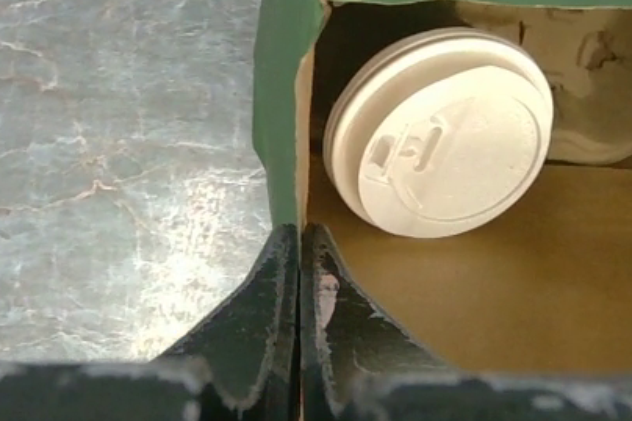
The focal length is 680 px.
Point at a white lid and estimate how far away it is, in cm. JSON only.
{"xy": [438, 124], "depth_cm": 24.4}
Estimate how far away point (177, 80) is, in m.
0.408
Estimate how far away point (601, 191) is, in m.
0.320
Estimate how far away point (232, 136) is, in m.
0.406
